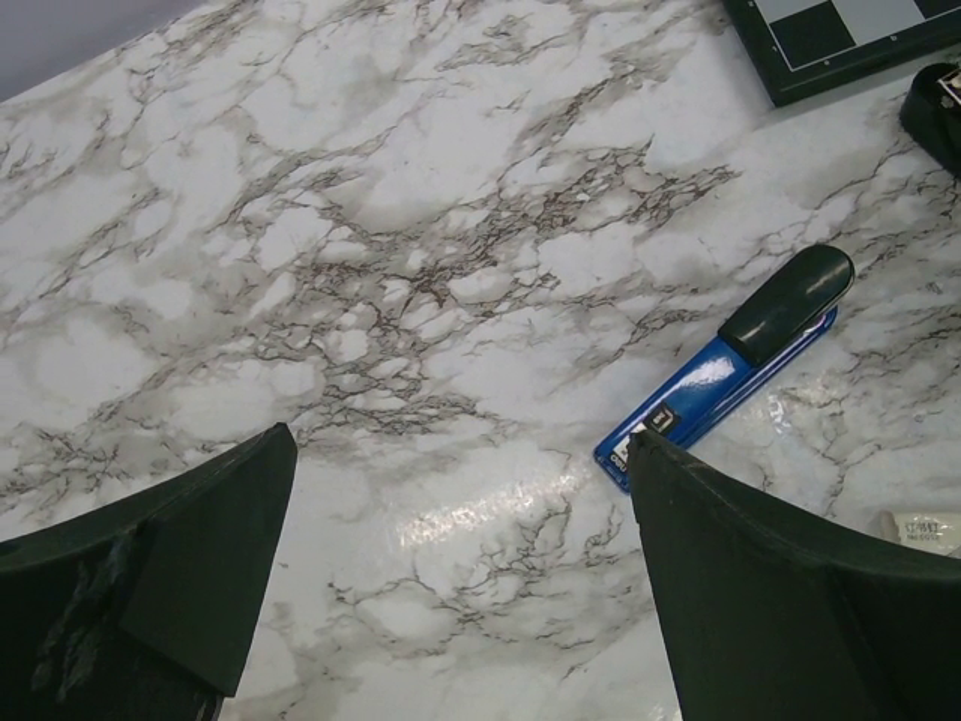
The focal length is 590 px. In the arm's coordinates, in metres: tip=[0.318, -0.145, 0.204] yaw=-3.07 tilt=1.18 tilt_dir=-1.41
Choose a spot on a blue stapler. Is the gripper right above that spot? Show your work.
Blue stapler: at (789, 311)
Where the gripper would land: (551, 498)
Offset right in the picture ≈ 0.118 m
Offset up in the picture ≈ 0.073 m
Picture right, in the arm's axes = (cos(yaw), sin(yaw)) = (cos(-3.07), sin(-3.07)) = (-0.997, -0.072)
Picture up, in the arm's axes = (-sin(yaw), cos(yaw)) = (0.072, -0.997)
Move = offset right * picture right + offset up * picture up = 0.118 * (-0.997, -0.072) + 0.073 * (0.072, -0.997) = (-0.112, -0.081) m
Goal = tip + move = (0.318, -0.145) + (-0.112, -0.081) = (0.206, -0.226) m
Length of the move = sqrt((-0.112)^2 + (-0.081)^2) = 0.138 m
Lined up (within 0.02 m)? 0.138 >= 0.02, so no
